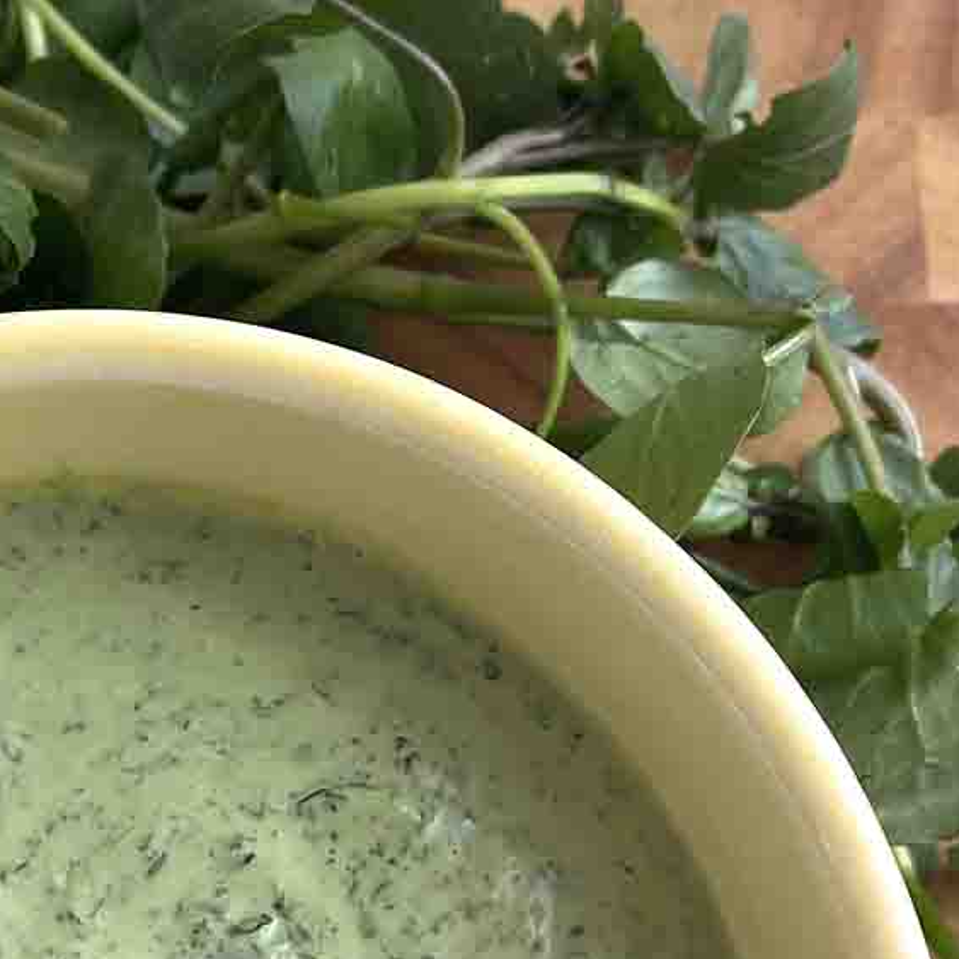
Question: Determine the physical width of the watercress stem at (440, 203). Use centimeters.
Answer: 0.4 cm.

